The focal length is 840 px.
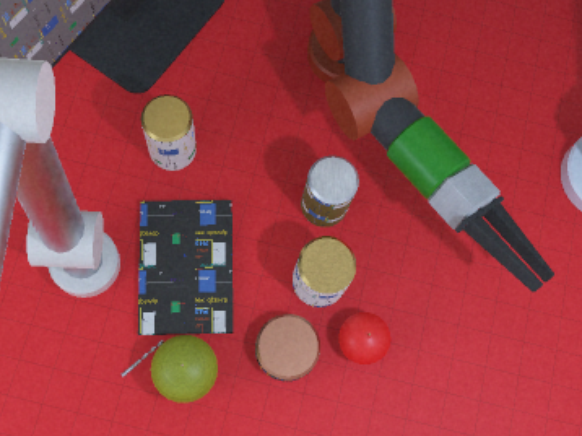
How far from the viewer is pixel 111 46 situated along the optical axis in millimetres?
1218

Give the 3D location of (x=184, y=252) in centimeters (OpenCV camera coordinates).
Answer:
(-14.4, 4.7, 114.4)

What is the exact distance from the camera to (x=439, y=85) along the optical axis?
124.8 centimetres

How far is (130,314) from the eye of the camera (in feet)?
3.701

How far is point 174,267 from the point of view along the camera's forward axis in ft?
3.732

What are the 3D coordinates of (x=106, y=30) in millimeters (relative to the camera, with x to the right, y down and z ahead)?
(-270, -275, 1225)

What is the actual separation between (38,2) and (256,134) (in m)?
0.366

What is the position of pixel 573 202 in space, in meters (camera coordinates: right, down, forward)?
(0.407, -0.022, 1.205)

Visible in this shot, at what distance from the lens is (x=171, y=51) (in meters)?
1.223

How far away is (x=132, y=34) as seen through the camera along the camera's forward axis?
122.6cm

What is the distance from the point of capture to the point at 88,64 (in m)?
1.219

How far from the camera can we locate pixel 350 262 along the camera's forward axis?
3.457ft

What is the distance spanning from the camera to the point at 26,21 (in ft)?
3.179
